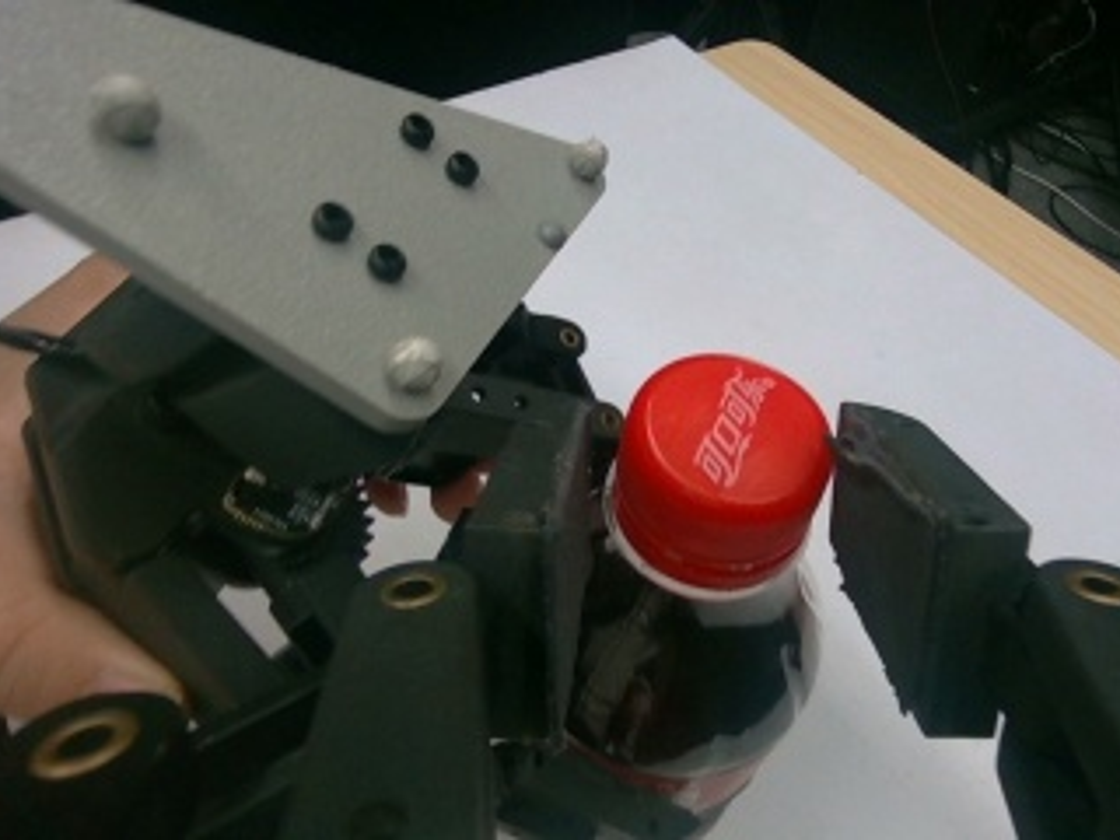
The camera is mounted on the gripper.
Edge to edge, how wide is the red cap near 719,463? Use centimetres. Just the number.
2.9
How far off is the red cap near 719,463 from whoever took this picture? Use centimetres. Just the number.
10.3
